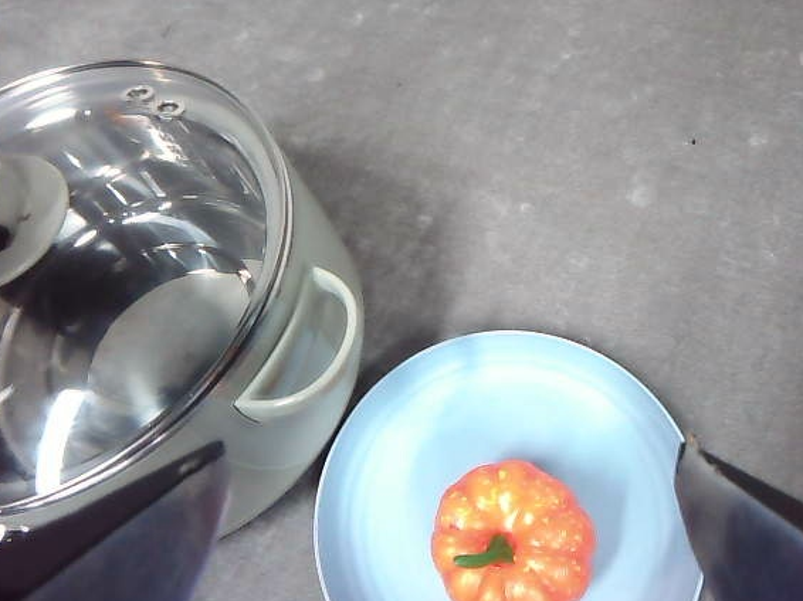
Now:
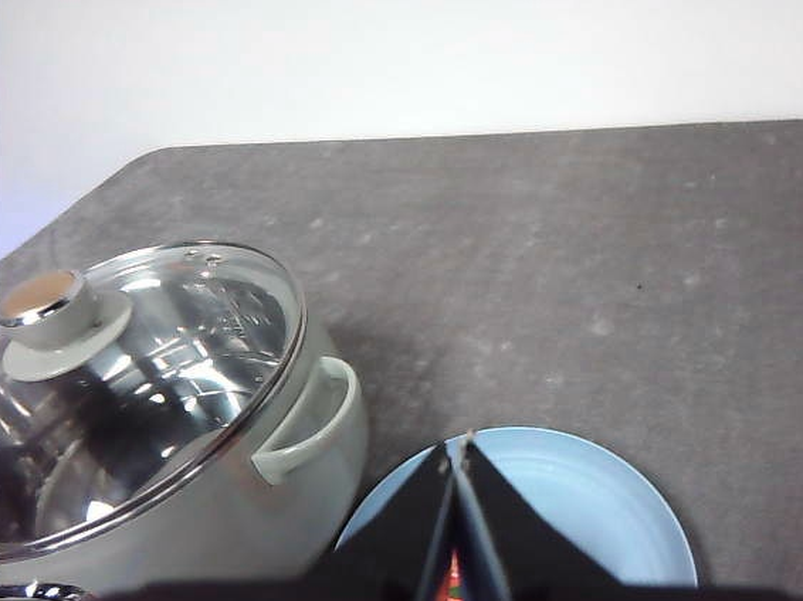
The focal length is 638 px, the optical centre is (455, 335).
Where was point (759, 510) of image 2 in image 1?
[780, 450]
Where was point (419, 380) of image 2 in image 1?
[421, 242]
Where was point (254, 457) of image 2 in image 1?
[241, 403]
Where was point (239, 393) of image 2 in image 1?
[210, 249]
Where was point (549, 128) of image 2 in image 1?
out of view
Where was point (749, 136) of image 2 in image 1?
out of view
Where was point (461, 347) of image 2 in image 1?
[472, 202]
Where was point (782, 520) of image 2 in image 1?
[802, 464]
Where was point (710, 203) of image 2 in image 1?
[798, 24]
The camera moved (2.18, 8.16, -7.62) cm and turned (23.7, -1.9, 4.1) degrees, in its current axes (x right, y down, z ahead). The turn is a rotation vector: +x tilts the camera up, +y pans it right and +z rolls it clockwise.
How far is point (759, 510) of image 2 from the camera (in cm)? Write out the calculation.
Same point in image 1: (780, 450)
Lens distortion: small
With the camera's turn undone = (780, 450) rotated by (-23.7, 1.9, -4.1) degrees = (888, 738)
Parallax in y = 738 - 510 = 228 px
Pixels from centre = 738 - 335 = 403 px
Depth = (focal length * move down - pixels from centre * move ahead) / parallax = (638 * 8.16 - 403 * (-7.62)) / 228 = (5206.08 - (-3070.86)) / 228 = 8276.94 / 228 = 36.3 cm
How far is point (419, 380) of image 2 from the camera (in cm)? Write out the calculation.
Same point in image 1: (421, 242)
Lens distortion: small
With the camera's turn undone = (421, 242) rotated by (-23.7, 1.9, -4.1) degrees = (445, 513)
Parallax in y = 513 - 380 = 133 px
Pixels from centre = 513 - 335 = 178 px
Depth = (focal length * move down - pixels from centre * move ahead) / parallax = (638 * 8.16 - 178 * (-7.62)) / 133 = (5206.08 - (-1356.36)) / 133 = 6562.44 / 133 = 49.3 cm
